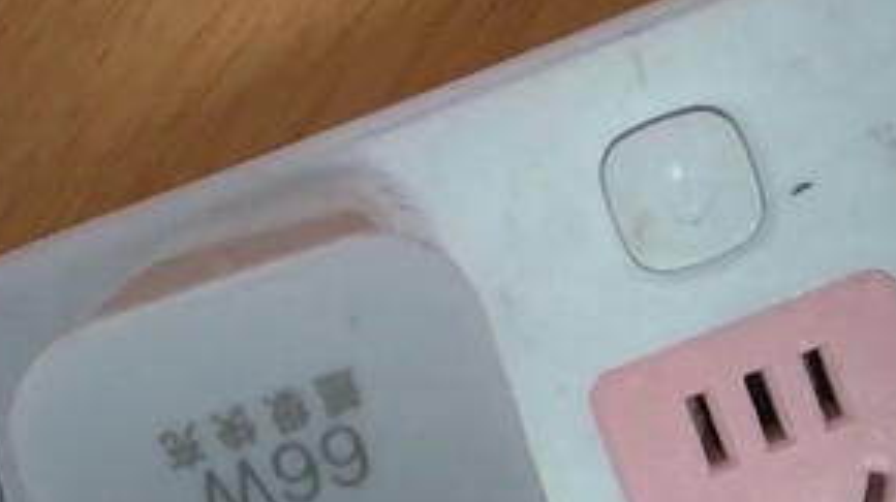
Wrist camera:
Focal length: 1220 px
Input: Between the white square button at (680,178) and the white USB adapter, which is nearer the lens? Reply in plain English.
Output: The white USB adapter, I think.
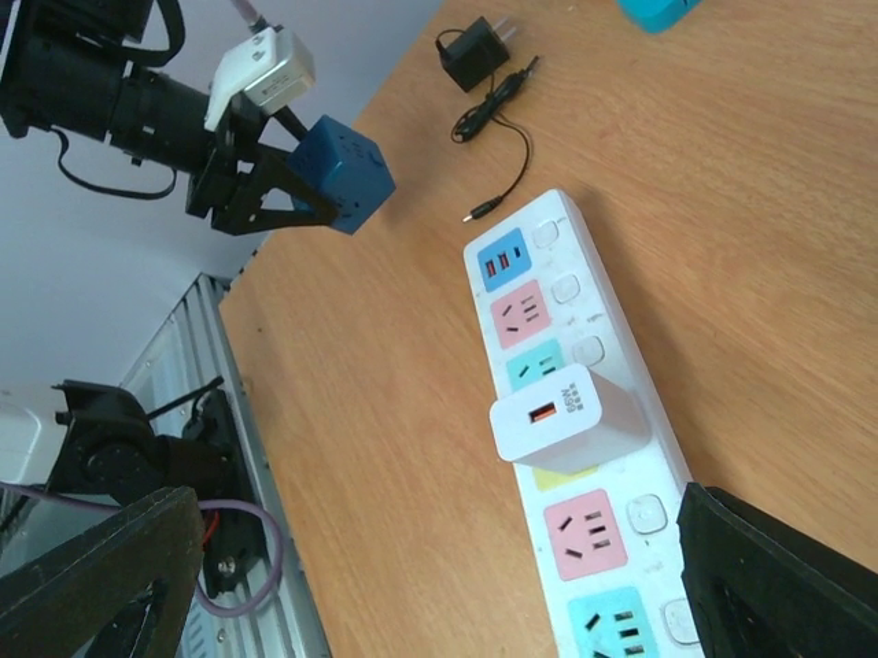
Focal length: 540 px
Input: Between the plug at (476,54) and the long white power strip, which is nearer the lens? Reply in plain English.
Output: The long white power strip, I think.
